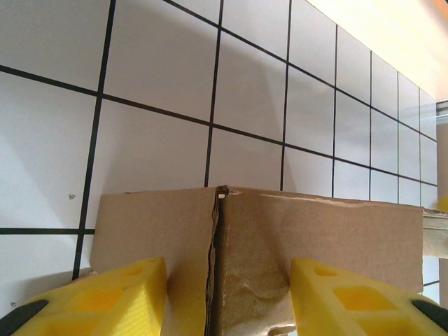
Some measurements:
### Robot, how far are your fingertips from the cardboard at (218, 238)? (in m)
0.018

